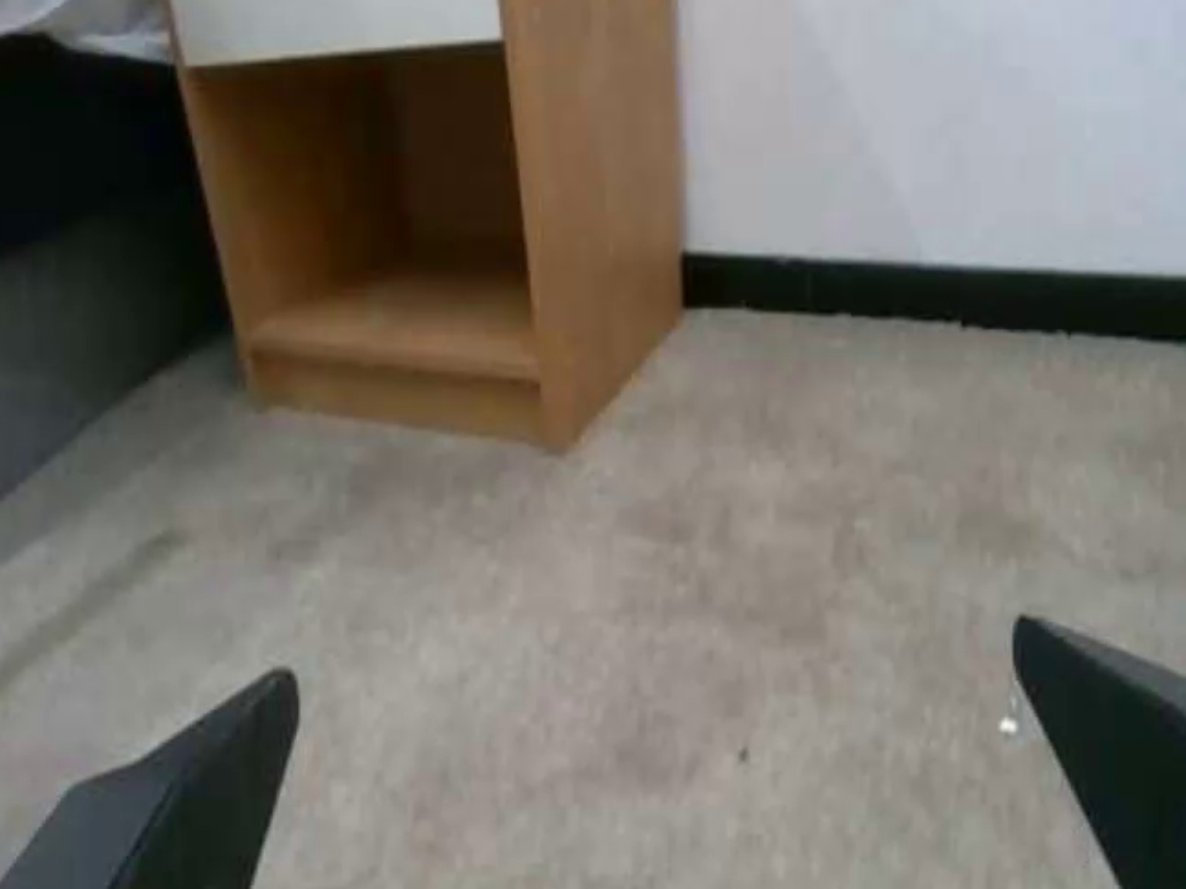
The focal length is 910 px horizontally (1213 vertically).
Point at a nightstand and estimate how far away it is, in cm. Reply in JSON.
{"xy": [432, 105], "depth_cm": 111.9}
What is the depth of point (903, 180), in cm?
92.4
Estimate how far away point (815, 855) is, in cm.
48.0
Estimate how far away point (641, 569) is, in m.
0.69
